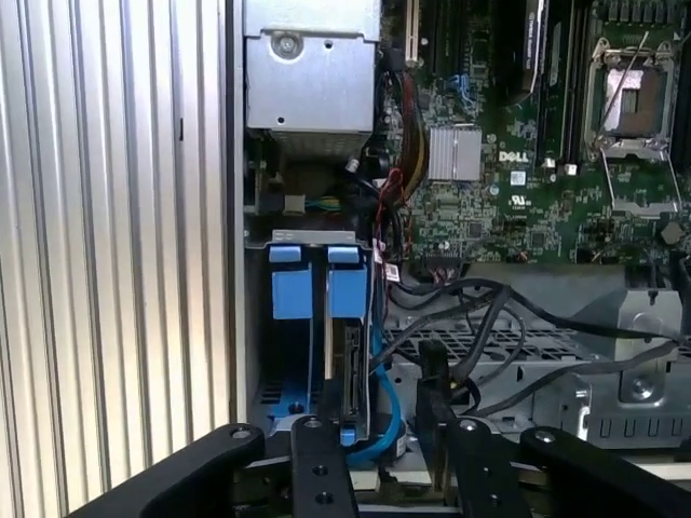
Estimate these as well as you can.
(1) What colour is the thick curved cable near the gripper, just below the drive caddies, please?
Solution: The thick curved cable is blue.
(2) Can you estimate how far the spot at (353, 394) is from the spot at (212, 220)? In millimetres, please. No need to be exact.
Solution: approximately 205 millimetres
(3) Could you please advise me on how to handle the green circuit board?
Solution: Please hold it by its edges and ground yourself first, so that static doesn't damage the components.
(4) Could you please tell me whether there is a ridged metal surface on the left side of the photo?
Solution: Yes, there is.
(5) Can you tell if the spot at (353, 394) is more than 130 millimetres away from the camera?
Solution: yes
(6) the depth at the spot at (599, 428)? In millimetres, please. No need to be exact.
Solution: approximately 317 millimetres
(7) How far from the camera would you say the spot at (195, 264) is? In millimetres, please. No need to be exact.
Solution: approximately 372 millimetres
